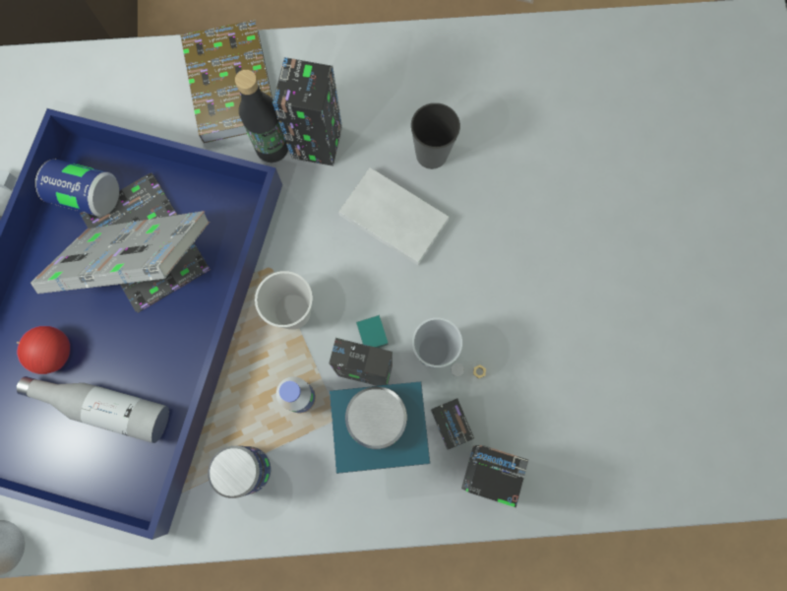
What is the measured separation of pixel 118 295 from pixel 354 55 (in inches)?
23.37

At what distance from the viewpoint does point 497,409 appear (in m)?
1.141

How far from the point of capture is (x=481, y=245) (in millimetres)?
1201

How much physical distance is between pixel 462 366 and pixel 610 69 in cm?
60.7

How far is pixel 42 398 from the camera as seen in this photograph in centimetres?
109.9

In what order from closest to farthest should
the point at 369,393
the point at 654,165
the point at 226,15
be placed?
the point at 369,393 → the point at 654,165 → the point at 226,15

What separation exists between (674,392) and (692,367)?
52mm

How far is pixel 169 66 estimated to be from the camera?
127.2 centimetres

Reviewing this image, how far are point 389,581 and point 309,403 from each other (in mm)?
1018

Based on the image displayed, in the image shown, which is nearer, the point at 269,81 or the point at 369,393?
the point at 369,393

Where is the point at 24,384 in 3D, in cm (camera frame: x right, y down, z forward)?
(-57.8, 13.9, 110.1)

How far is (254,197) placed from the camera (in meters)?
1.215

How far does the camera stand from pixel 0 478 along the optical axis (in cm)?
110.8

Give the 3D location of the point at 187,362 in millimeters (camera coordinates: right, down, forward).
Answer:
(-338, 111, 1153)

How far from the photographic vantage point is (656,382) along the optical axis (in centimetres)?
115.1

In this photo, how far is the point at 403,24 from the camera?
4.238 ft

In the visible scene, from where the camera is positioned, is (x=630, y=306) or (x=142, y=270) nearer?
(x=142, y=270)
